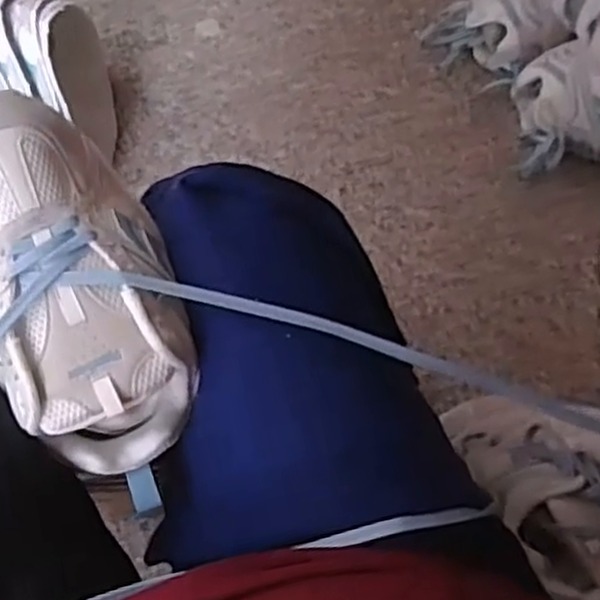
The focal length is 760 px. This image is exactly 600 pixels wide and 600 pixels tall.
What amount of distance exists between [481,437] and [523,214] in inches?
15.87

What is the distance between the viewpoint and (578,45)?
101.5 centimetres

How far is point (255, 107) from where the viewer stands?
1044mm

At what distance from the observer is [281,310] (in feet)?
1.47

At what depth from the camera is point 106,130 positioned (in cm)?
96.4

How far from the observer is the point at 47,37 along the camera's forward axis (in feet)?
2.80

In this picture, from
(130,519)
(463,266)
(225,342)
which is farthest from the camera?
(463,266)

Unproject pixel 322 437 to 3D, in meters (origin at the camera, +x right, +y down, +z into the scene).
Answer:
(0.010, 0.081, 0.449)

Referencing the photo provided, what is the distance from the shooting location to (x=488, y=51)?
1119 mm

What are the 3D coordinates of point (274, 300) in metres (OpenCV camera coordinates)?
(-0.018, 0.001, 0.451)

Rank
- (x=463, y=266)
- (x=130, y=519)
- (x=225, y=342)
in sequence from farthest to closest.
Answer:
(x=463, y=266)
(x=130, y=519)
(x=225, y=342)

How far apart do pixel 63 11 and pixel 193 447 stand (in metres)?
0.64

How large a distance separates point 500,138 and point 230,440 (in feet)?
2.51

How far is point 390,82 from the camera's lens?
110.7cm

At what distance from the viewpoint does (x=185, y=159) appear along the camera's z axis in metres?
1.00

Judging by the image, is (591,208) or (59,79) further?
(591,208)

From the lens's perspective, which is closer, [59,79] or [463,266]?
[59,79]

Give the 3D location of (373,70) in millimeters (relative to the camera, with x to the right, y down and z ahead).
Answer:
(89, -310, 1111)

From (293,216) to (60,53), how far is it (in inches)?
21.07

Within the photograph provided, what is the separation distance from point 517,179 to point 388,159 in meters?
0.17

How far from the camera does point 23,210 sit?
0.42 metres

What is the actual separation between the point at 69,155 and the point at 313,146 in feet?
2.07
